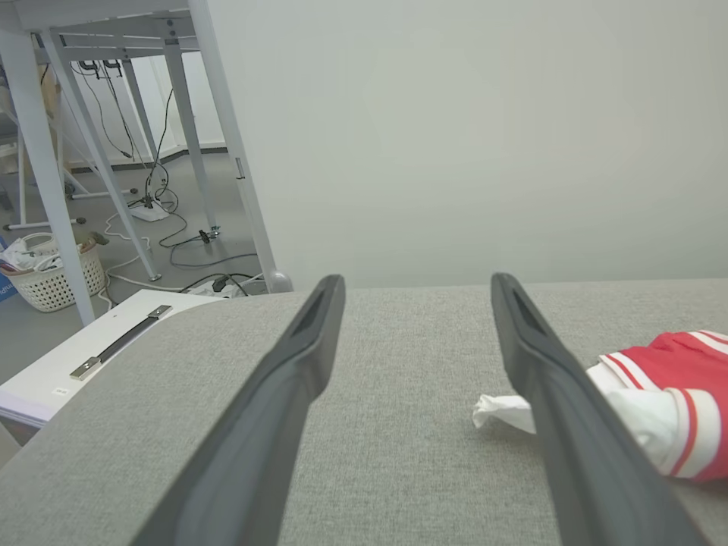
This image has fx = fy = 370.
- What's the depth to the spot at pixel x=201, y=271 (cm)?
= 128.6
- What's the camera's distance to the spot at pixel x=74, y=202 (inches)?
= 86.2
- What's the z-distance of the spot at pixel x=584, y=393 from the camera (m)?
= 0.065
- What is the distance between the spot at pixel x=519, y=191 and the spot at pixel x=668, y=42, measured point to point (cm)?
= 25.3
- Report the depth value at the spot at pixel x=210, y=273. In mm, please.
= 1269
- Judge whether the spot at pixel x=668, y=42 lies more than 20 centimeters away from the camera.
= yes
